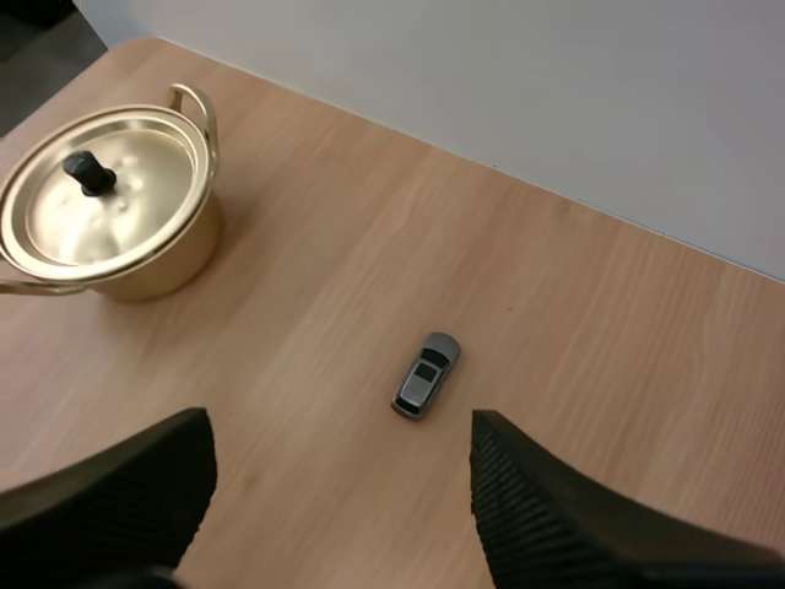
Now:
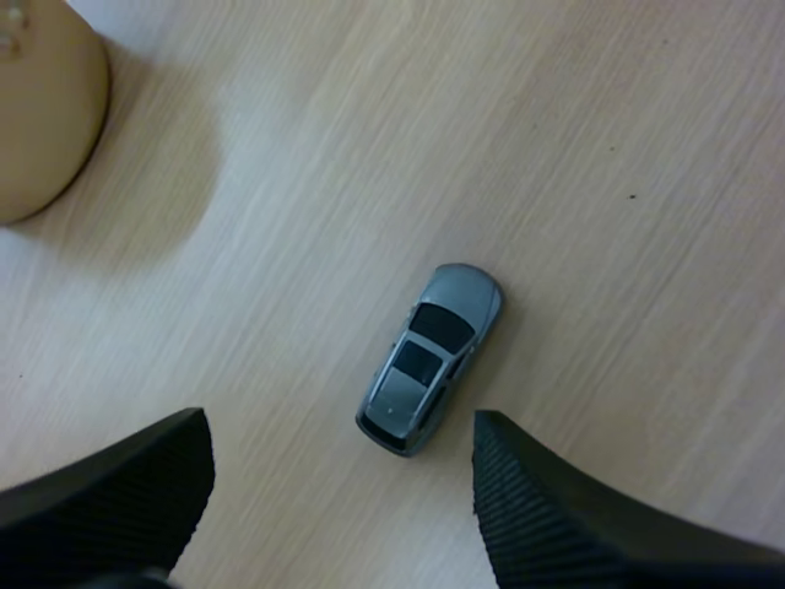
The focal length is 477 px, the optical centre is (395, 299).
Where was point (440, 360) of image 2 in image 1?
[436, 371]
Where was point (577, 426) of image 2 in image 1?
[492, 404]
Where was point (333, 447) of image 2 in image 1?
[372, 424]
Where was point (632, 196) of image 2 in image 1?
[510, 309]
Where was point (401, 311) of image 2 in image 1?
[407, 356]
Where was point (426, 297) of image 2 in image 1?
[425, 345]
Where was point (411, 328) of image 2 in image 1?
[422, 357]
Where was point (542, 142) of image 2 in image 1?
[471, 284]
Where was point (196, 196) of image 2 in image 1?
[280, 294]
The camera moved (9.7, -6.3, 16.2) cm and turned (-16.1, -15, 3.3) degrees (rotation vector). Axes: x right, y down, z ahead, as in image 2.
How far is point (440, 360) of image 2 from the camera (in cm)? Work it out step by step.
In image 1: (436, 371)
Lens distortion: small
Without the rotation = (436, 371) rotated by (16.1, 15, -3.3) degrees = (569, 229)
Disparity in y = 229 - 360 = -131 px
Pixels from centre = 229 - 299 = -70 px
Depth = (focal length * move down - pixels from centre * move ahead) / disparity = (477 * (-6.3) - (-70) * 16.2) / (-131) = (-3005.1 - (-1134)) / (-131) = -1871.1 / (-131) = 14.3 cm
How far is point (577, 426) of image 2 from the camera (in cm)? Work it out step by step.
In image 1: (492, 404)
Lens distortion: small
Without the rotation = (492, 404) rotated by (16.1, 15, -3.3) degrees = (632, 261)
Disparity in y = 261 - 426 = -165 px
Pixels from centre = 261 - 299 = -38 px
Depth = (focal length * move down - pixels from centre * move ahead) / disparity = (477 * (-6.3) - (-38) * 16.2) / (-165) = (-3005.1 - (-615.6)) / (-165) = -2389.5 / (-165) = 14.5 cm
